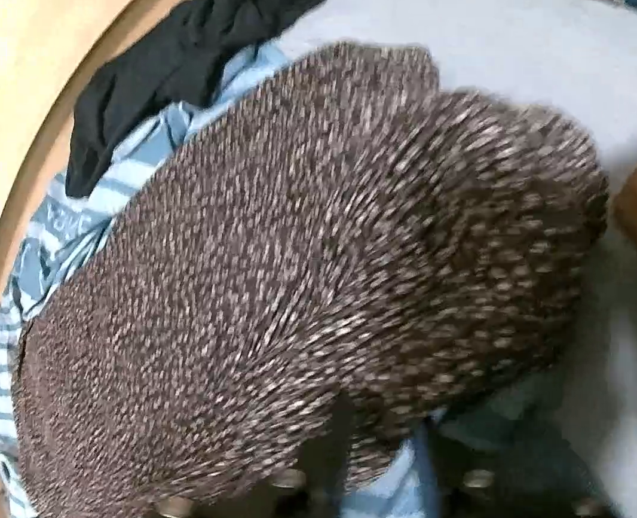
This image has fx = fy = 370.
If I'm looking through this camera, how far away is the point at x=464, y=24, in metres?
Around 0.234 metres.

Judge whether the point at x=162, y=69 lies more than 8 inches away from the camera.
yes

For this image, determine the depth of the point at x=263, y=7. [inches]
13.0 inches.

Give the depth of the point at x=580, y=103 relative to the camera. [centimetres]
I'd say 17.2 centimetres.

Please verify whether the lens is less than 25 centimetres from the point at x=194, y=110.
no

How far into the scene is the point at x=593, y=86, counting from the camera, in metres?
0.169 metres.

